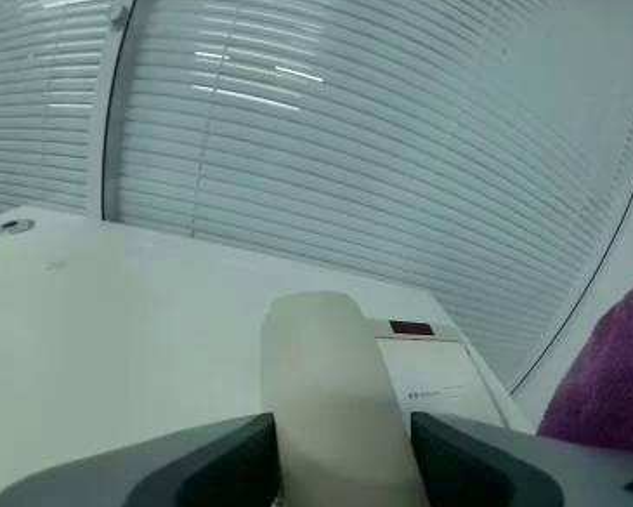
Distance of the point at 555,264 from the lens? Give it in centimeters. A rough figure will do. Reply in plain English. Relative to the camera, the point at 555,264 sits at a depth of 48 centimeters.
Distance of the point at 182,202 from the lens? Give it in centimeters. A rough figure will do. Reply in plain English. Relative to the camera, the point at 182,202 sits at a depth of 43 centimeters.
Distance of the point at 476,105 from the lens? Give it in centimeters. A rough figure will do. Reply in plain English. Relative to the camera, the point at 476,105 sits at a depth of 37 centimeters.
Distance of the point at 314,481 from the lens? Give it in centimeters. A rough figure will do. Reply in plain English. Relative to the camera, the point at 314,481 sits at a depth of 7 centimeters.
Distance of the point at 495,160 from the lens? Give it in centimeters. A rough figure will do. Reply in plain English. Relative to the camera, the point at 495,160 sits at a depth of 40 centimeters.
